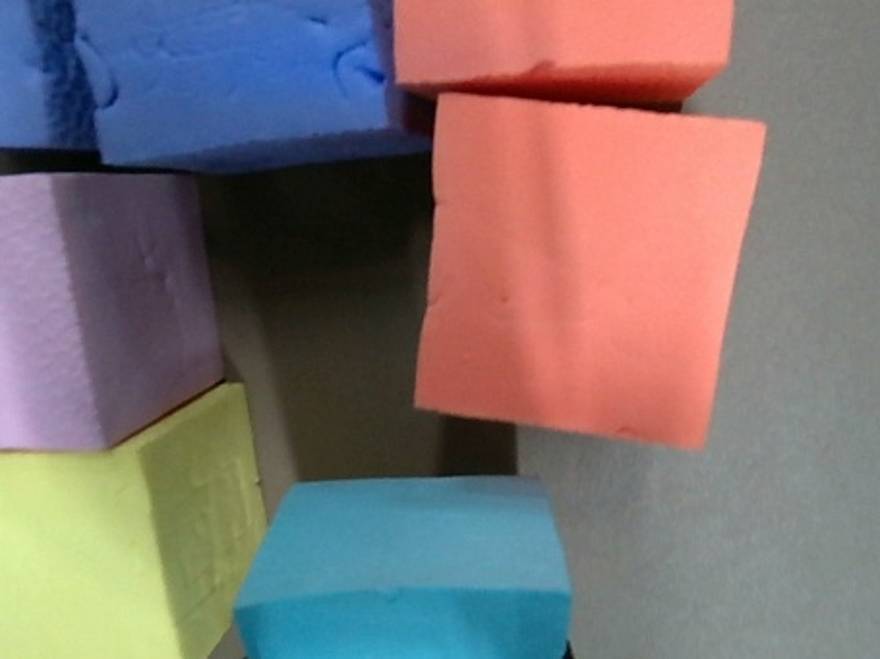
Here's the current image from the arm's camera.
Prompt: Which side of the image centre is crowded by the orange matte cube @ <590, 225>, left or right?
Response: right

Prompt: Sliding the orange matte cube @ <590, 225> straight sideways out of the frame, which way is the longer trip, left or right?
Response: left

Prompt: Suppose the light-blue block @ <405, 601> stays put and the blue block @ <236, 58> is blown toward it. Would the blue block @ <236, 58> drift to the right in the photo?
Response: yes

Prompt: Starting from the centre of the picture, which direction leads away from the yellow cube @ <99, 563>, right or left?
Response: right

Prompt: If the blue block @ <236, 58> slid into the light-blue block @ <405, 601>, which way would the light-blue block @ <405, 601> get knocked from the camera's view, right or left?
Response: right

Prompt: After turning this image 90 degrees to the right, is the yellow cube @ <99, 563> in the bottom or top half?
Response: top

